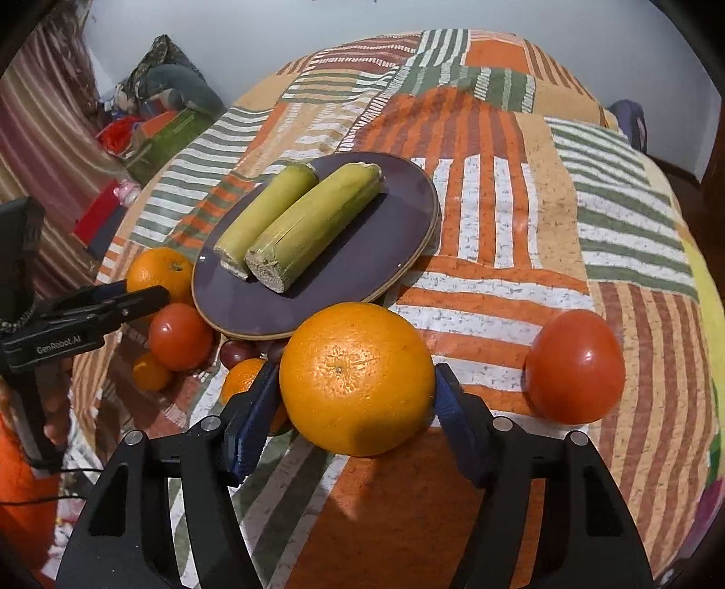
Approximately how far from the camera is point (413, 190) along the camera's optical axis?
0.180 m

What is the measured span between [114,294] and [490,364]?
275 millimetres

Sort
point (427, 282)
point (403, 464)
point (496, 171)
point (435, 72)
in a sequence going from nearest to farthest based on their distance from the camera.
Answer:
point (403, 464) < point (427, 282) < point (496, 171) < point (435, 72)

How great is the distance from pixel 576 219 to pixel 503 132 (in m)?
0.113

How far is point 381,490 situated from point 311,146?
0.302 meters

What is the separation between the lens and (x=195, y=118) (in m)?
1.126

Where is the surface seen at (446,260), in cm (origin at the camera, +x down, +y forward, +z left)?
(-2.3, 15.4, -5.3)

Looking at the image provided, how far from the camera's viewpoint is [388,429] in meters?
0.093

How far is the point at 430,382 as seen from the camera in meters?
0.101

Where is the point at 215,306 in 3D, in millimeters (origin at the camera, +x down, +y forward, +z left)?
(4, 173, 94)

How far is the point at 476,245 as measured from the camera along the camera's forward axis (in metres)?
0.156

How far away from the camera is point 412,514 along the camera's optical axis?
8.6 centimetres

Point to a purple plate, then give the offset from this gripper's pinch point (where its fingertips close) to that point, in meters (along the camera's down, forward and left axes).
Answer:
[363,267], offset (-0.055, 0.031, -0.004)

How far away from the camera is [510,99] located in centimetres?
26.0

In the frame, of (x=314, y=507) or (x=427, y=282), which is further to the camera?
(x=427, y=282)

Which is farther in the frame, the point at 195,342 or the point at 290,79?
the point at 290,79

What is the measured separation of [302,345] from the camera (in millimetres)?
104

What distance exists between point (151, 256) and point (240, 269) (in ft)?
0.272
